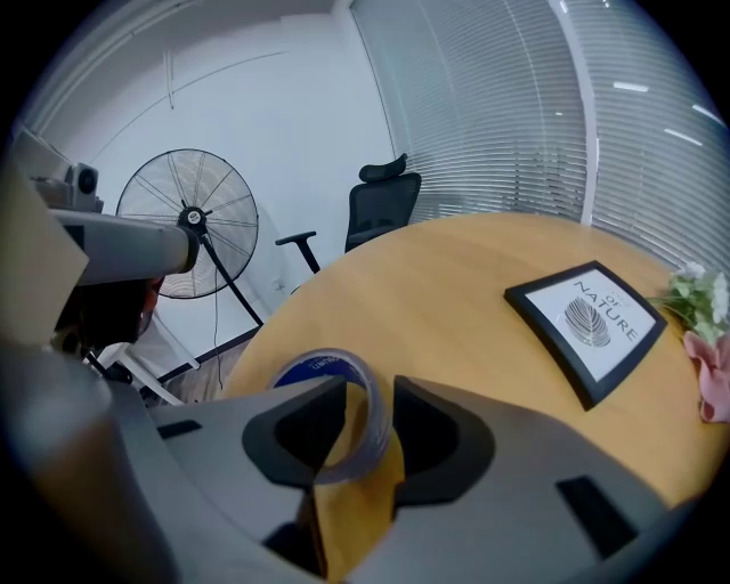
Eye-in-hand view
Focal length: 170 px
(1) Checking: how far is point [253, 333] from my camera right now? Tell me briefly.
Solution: Measured from the camera, point [253, 333] is 138.3 centimeters away.
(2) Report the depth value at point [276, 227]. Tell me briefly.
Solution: The depth of point [276, 227] is 107.8 centimeters.
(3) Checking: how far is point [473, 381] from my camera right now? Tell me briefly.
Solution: Point [473, 381] has a depth from the camera of 12.0 centimeters.
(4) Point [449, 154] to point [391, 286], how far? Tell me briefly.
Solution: The straight-line distance between point [449, 154] and point [391, 286] is 86.2 centimeters.
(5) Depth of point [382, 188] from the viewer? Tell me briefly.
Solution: In this image, the depth of point [382, 188] is roughly 92.5 centimeters.
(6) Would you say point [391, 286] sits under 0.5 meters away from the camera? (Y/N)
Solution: Y
